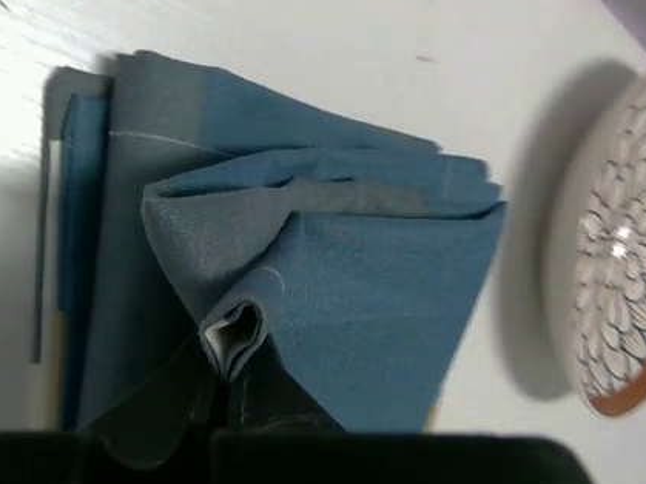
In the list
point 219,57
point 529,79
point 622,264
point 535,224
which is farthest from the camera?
point 622,264

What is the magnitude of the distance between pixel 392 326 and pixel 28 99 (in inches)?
5.51

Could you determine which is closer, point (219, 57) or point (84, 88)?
point (84, 88)

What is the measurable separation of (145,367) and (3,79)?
8.4cm

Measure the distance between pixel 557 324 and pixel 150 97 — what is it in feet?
0.841

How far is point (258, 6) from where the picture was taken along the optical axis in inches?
7.78

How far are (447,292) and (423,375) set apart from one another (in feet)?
0.109

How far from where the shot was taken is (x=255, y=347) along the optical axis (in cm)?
11.7

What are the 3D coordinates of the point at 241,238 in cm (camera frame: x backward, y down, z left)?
(-16.4, -0.1, 2.2)

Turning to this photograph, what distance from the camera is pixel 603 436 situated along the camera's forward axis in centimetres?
47.4

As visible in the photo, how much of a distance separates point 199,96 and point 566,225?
0.220 meters

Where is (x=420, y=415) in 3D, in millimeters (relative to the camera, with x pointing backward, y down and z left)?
(-236, 67, -37)

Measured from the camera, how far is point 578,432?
1.440 ft

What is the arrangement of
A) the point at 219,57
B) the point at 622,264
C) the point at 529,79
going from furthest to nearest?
1. the point at 622,264
2. the point at 529,79
3. the point at 219,57

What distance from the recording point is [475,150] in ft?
0.969

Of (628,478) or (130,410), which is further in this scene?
(628,478)

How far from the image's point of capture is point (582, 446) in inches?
17.63

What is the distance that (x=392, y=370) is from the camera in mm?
223

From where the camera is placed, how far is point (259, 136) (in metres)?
0.190

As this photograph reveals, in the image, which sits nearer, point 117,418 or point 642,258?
point 117,418

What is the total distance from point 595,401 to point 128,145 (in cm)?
31.1

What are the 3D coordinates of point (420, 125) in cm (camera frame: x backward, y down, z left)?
(-26.4, -4.9, -4.0)

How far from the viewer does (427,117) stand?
267mm
